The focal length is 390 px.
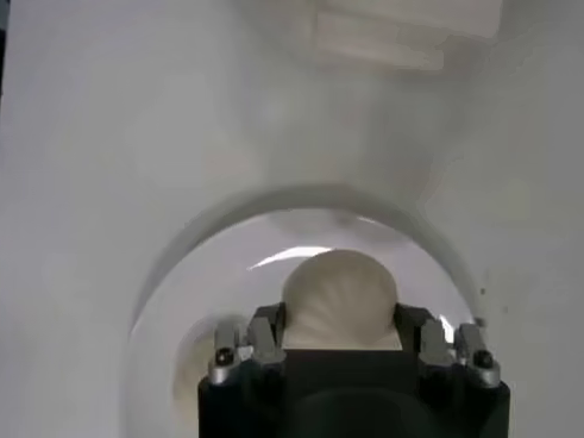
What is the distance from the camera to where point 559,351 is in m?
0.37

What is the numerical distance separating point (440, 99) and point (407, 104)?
3.4 cm

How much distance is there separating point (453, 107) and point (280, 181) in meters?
0.18

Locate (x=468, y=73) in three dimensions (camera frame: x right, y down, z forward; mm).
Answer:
(172, -142, 367)

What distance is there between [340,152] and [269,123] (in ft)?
0.24

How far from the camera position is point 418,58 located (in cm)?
36.5

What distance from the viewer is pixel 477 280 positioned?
0.37 m

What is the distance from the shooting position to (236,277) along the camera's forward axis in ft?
1.15

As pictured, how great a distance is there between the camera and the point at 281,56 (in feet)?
1.19

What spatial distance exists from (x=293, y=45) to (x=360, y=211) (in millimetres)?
167

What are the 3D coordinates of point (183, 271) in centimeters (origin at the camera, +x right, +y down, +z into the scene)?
(-9.2, 4.5, 34.1)

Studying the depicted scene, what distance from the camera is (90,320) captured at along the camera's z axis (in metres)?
0.36

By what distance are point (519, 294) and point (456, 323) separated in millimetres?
82

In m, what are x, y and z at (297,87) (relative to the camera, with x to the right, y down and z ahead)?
(0.006, -0.122, 0.364)

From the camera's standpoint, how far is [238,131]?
0.36 m

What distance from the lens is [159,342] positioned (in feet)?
1.13

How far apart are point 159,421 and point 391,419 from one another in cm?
29.3

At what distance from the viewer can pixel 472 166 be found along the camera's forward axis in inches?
14.53
